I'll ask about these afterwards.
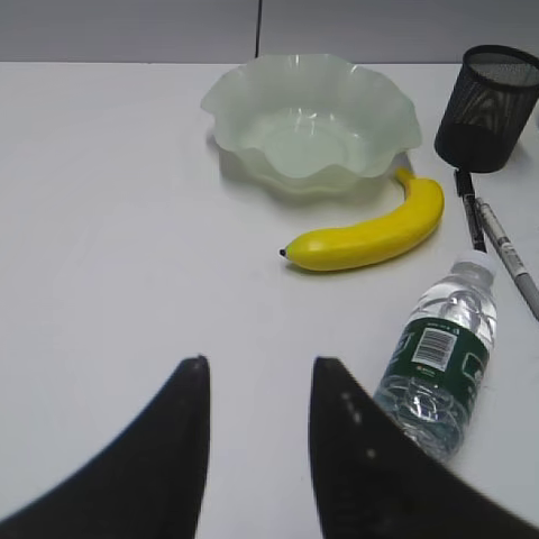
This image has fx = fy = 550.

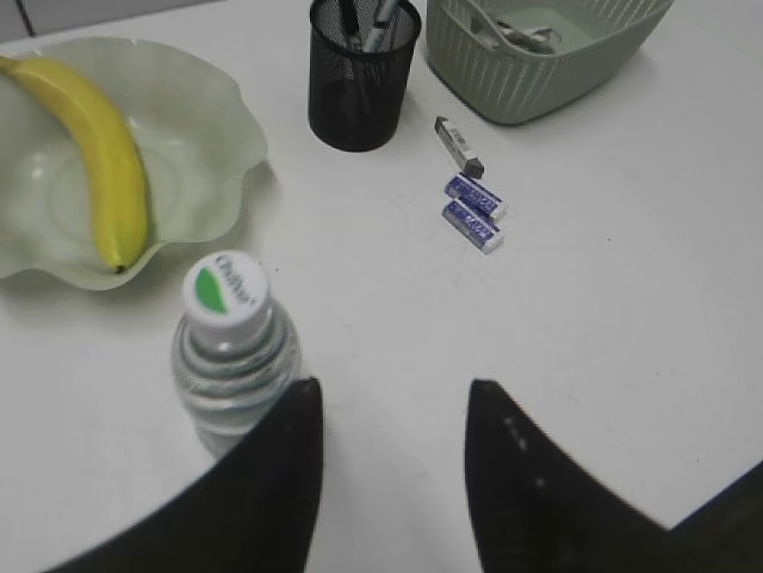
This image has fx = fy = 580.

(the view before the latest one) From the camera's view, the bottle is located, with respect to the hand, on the right.
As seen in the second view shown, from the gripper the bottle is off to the left.
